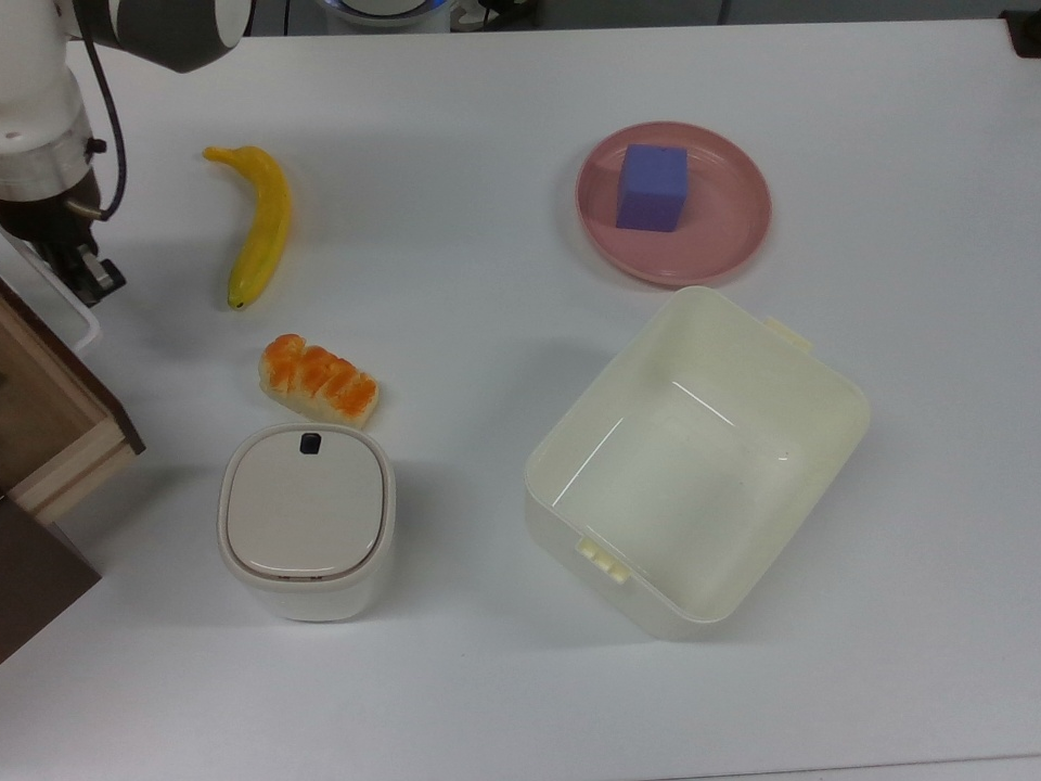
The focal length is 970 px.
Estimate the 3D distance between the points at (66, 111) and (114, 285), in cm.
15.8
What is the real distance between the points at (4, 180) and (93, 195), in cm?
7.6
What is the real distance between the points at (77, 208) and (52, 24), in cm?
14.9
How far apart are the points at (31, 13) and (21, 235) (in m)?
0.19
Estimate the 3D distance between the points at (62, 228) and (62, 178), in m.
0.06
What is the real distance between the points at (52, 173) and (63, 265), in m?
0.13
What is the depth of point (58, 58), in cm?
57.5
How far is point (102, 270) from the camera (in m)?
0.73
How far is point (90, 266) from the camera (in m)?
0.72
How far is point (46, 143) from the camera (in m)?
0.61
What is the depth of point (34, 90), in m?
0.57
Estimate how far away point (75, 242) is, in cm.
70.4
